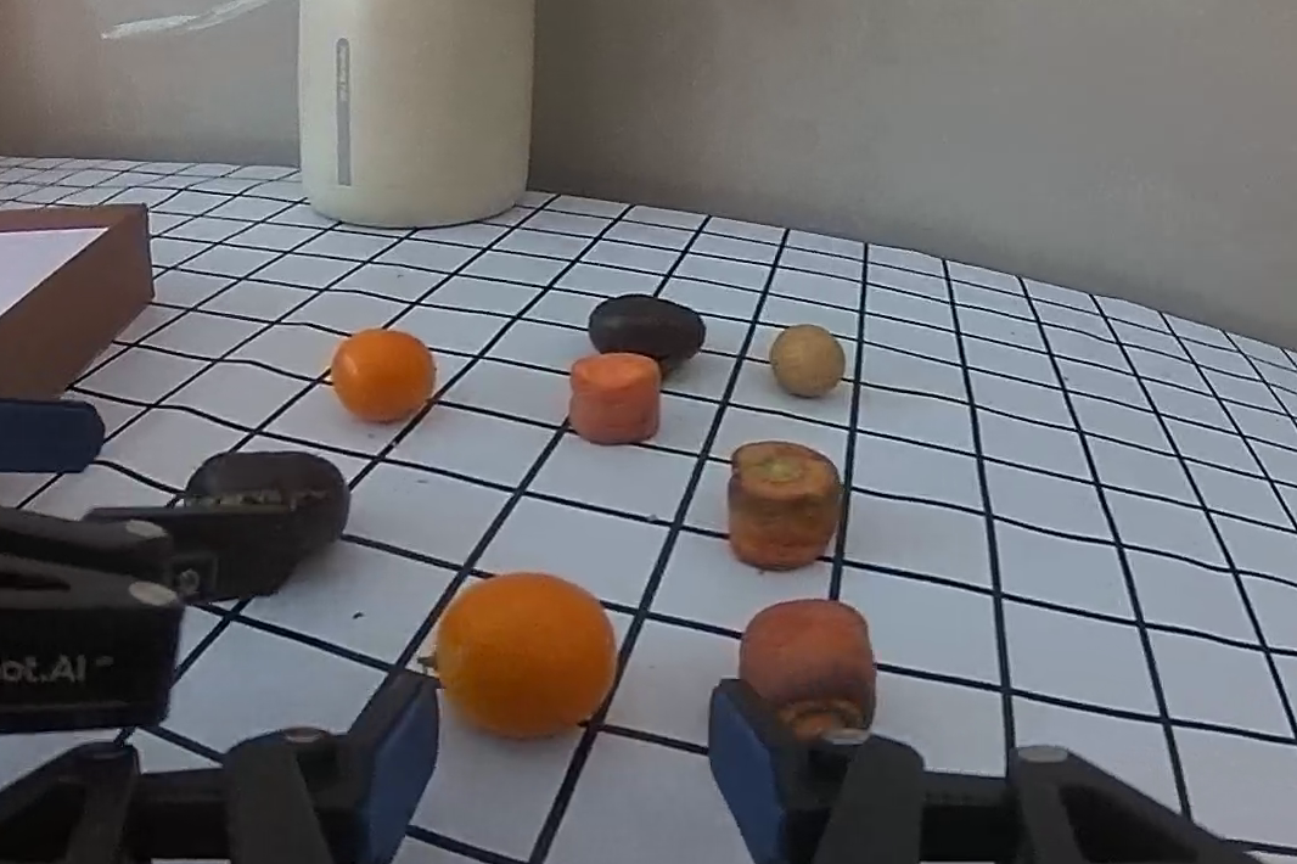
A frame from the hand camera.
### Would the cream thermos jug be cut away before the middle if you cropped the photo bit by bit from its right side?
no

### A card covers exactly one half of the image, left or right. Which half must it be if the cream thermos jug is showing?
right

